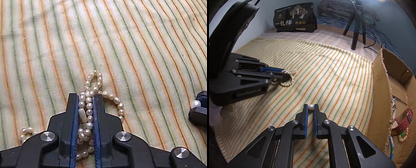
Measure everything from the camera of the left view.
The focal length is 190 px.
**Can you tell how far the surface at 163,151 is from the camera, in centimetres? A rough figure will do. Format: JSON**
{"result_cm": 8}

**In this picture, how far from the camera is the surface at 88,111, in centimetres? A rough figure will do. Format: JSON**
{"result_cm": 12}

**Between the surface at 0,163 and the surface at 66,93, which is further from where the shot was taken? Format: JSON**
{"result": "surface at 66,93"}

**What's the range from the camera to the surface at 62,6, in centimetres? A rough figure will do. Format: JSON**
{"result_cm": 15}

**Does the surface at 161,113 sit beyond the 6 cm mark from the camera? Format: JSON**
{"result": true}

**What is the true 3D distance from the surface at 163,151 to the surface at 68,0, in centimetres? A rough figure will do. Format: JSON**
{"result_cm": 14}

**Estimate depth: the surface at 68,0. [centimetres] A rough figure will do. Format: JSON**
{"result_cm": 15}

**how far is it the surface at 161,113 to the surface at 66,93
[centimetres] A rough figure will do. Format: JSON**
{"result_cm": 7}

